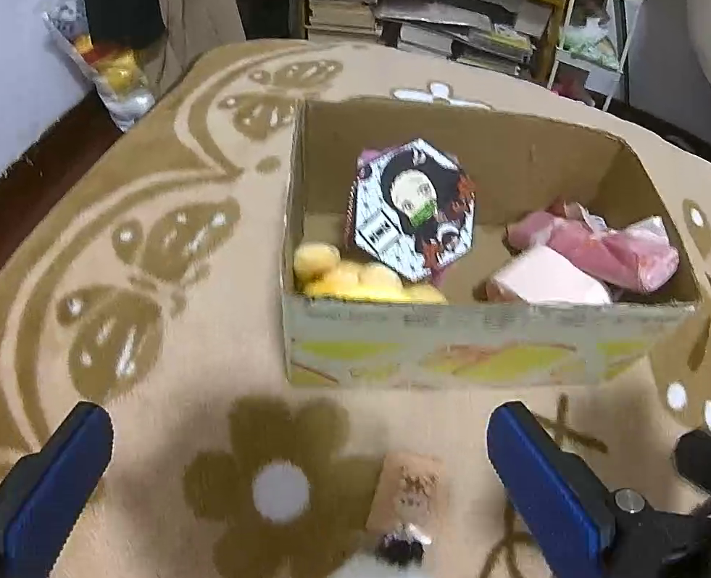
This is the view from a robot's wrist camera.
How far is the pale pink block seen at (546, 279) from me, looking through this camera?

27.4 centimetres

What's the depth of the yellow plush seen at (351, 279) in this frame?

22.6 centimetres

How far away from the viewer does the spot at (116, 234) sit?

34.3 centimetres

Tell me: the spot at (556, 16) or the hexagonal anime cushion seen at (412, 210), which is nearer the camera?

The hexagonal anime cushion seen at (412, 210)

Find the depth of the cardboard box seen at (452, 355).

23.6 centimetres

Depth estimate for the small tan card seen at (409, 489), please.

24.3 centimetres

